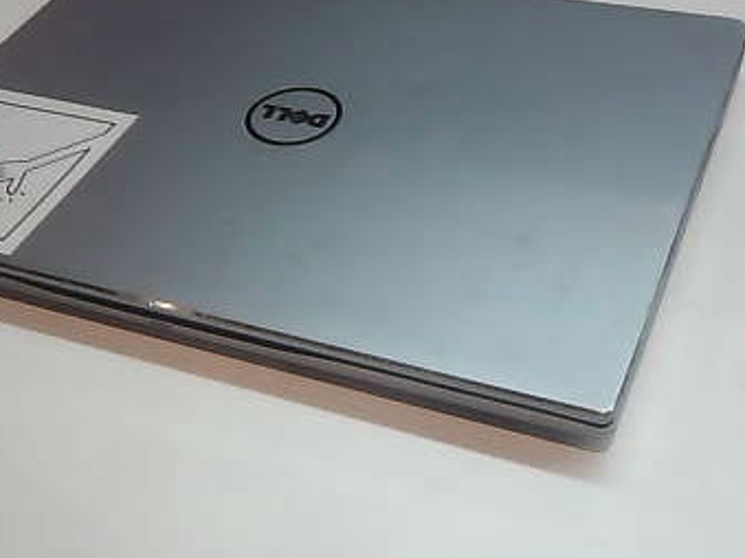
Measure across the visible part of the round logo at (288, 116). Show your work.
Real size ~ 3.9 cm
Edges: (247, 116), (339, 116)
Size in the image = 339 - 247 = 92 px
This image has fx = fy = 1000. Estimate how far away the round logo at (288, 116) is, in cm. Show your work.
Depth = focal length * real size / size in the image = 1000 * 3.9 / 92 = 42.4 cm
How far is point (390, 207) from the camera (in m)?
0.367
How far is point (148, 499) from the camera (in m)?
0.316
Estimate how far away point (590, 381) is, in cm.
30.5
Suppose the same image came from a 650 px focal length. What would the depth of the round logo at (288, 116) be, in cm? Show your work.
Depth = focal length * real size / size in the image = 650 * 3.9 / 92 = 27.6 cm
